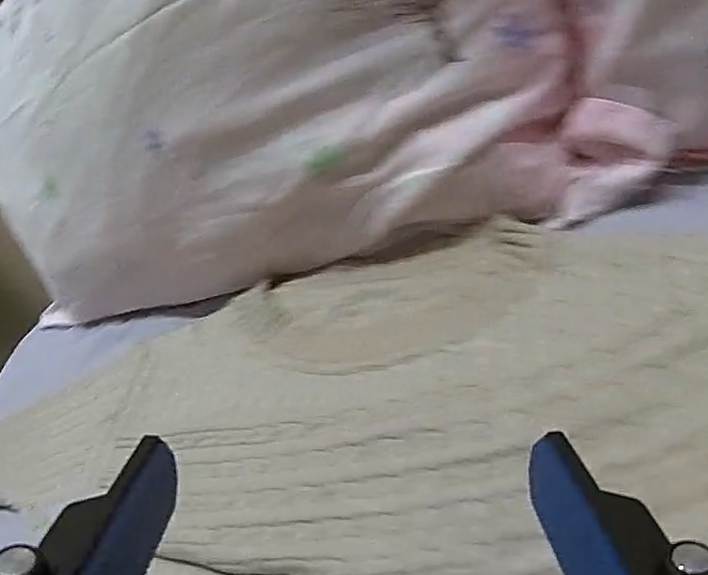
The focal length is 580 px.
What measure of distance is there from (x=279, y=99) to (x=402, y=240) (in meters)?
0.104

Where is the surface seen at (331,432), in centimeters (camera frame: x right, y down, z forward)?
(-1.1, 7.0, 27.4)

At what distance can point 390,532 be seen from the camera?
219 millimetres

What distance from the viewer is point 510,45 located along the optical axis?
0.271m

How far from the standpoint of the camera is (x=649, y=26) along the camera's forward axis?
228 mm

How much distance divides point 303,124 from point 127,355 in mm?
249

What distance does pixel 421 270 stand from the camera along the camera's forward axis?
32.2 centimetres

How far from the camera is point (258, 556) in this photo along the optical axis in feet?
0.784

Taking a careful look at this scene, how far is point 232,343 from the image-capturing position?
36.6 cm

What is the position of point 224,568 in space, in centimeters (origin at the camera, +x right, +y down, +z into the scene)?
(-6.0, 13.0, 24.2)

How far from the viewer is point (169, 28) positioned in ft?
0.933

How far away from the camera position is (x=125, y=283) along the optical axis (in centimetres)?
41.3

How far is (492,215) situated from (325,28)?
0.426 ft

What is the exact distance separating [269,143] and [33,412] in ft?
1.106

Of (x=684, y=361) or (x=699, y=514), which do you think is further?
(x=684, y=361)

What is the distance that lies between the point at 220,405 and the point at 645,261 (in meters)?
0.245

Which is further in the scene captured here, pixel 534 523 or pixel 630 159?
pixel 630 159

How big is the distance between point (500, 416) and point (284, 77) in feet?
0.657

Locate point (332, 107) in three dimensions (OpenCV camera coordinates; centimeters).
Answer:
(-1.1, -9.5, 29.7)

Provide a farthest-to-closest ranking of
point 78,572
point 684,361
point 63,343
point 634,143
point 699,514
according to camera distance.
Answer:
1. point 63,343
2. point 634,143
3. point 684,361
4. point 699,514
5. point 78,572

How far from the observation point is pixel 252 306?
36.9cm

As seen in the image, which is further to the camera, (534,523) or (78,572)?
(534,523)

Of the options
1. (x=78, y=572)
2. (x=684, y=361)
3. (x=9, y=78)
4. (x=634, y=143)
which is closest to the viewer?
(x=78, y=572)
